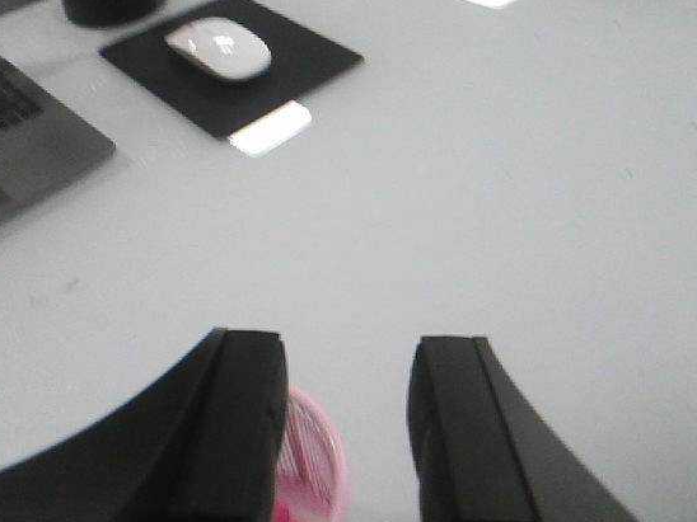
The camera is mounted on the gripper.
Compare the depth of pixel <171, 33> and pixel <366, 489>. Which is farther?
Pixel <171, 33>.
Find the distance between pixel <370, 214> and pixel <171, 33>. Measure in inches.
About 12.4 inches.
How far from pixel <366, 489> is pixel <492, 31>? Measure in inches.
About 17.2 inches.
Give the depth of pixel <279, 379> relative to the camera. Measure in inches.
About 4.1 inches.
What is the direct line distance between pixel <557, 146> and pixel <497, 1>? Measure in inches.
About 8.7 inches.
